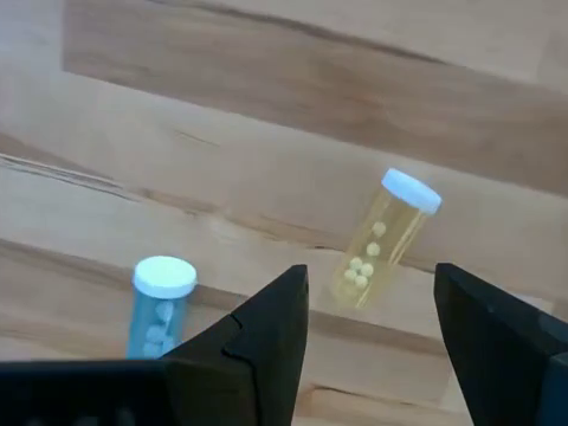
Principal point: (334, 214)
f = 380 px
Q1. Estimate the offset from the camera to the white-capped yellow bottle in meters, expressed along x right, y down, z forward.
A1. [0.031, -0.006, 0.182]

